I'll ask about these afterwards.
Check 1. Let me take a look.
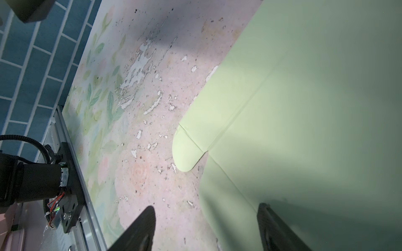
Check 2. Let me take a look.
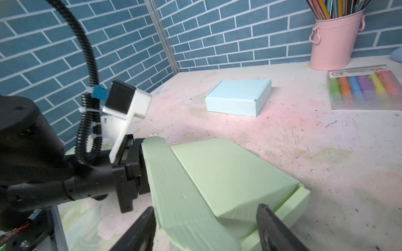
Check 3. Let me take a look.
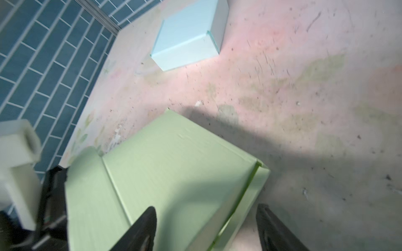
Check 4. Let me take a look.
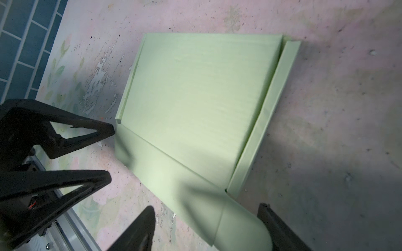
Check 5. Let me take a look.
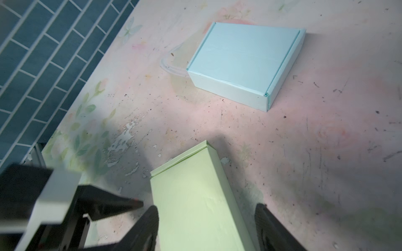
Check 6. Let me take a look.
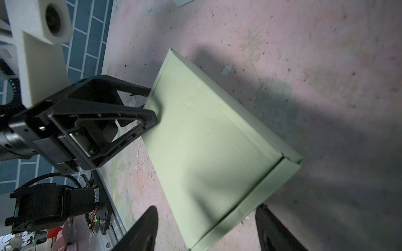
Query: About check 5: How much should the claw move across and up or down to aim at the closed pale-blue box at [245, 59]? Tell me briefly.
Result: 6.5 cm right and 8.3 cm up.
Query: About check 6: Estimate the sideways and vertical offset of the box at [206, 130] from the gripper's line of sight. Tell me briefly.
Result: Move 0.4 cm right and 3.9 cm up.
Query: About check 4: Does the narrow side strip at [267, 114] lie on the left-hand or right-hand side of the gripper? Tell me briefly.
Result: Right.
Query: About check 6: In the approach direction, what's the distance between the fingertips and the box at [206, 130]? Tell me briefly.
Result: Close to 3.6 cm.
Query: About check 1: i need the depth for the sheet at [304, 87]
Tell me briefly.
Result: About 9.6 cm from the camera.
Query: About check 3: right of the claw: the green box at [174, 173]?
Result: nope
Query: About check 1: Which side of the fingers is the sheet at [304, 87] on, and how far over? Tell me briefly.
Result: 7.0 cm right, roughly.
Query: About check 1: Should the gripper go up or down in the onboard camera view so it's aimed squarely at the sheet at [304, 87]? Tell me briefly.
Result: Should be up.
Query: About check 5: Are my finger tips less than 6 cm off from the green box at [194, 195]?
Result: nope
